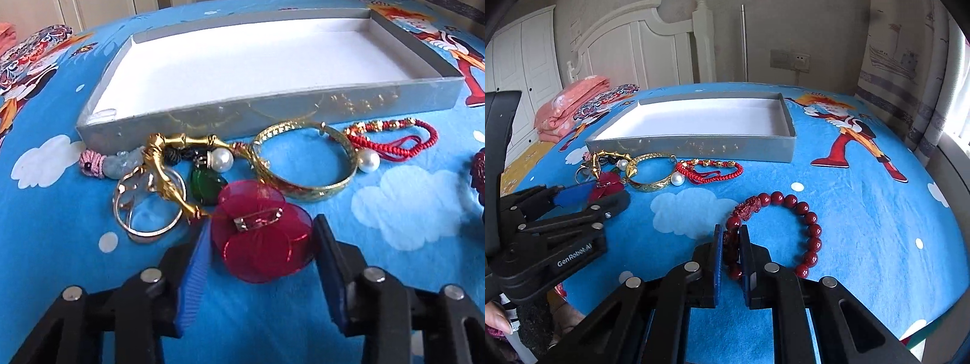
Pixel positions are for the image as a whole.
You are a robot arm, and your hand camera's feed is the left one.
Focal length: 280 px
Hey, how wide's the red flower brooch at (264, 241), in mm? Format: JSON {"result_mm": 42}
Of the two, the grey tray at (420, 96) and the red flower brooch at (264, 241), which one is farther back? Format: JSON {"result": "grey tray"}
